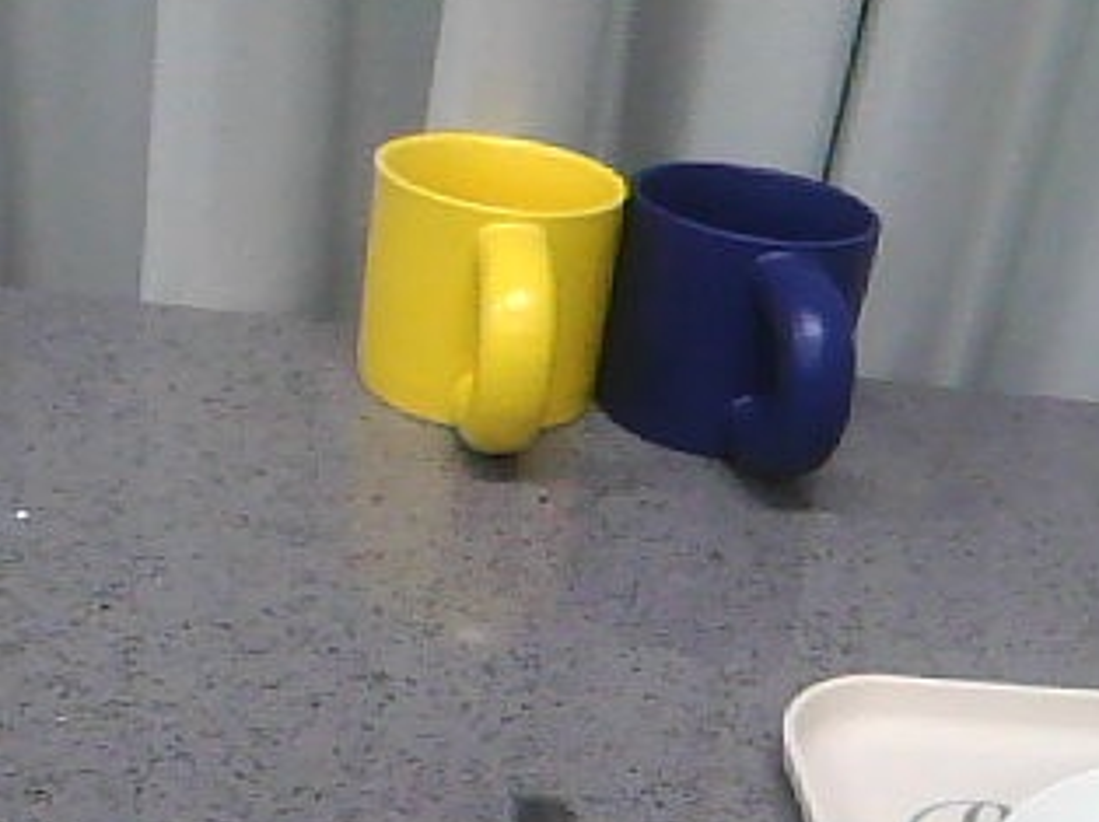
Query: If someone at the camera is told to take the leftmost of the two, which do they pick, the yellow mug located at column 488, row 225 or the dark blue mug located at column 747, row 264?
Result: the yellow mug
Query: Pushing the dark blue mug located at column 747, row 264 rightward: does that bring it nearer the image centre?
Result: no
